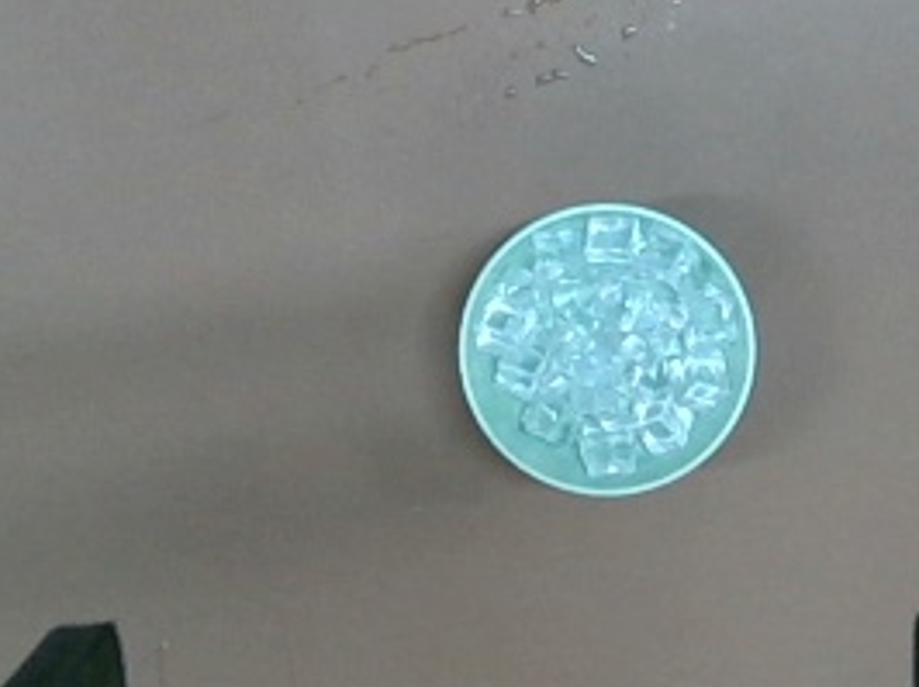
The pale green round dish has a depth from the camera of 627 mm.
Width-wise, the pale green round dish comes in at 135 mm.
